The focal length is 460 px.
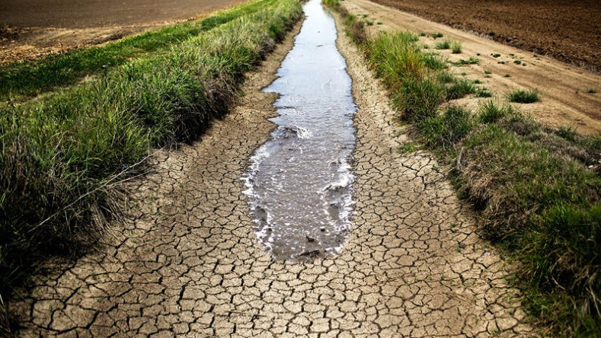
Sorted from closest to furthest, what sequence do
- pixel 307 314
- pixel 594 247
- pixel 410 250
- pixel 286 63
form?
pixel 594 247 → pixel 307 314 → pixel 410 250 → pixel 286 63

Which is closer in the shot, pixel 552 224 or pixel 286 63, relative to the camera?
pixel 552 224

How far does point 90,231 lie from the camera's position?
4801 millimetres

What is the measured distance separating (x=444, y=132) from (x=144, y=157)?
4465mm

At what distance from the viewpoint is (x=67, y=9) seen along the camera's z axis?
31491mm

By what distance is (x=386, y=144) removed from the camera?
314 inches

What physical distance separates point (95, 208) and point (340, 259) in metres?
2.72

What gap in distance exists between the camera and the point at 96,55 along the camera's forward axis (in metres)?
13.2

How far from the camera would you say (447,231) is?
209 inches

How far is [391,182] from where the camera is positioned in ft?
21.8

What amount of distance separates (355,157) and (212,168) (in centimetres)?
237

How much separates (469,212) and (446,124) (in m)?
2.15

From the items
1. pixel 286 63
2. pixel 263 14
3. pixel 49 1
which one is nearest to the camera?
pixel 286 63

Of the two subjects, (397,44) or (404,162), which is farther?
(397,44)

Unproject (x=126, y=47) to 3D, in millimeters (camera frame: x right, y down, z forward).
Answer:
(-5510, -3837, 14537)

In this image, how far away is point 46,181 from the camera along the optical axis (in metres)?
4.57

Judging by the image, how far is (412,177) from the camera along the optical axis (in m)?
6.61

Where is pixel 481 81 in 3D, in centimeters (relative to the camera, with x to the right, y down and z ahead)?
(410, -197, 1037)

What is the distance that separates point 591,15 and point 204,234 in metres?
22.4

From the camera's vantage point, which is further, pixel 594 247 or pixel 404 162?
pixel 404 162

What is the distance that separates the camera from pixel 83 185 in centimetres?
493

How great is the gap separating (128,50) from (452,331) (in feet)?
43.2

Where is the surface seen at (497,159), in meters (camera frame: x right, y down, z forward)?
(2.40, -0.12, 5.59)
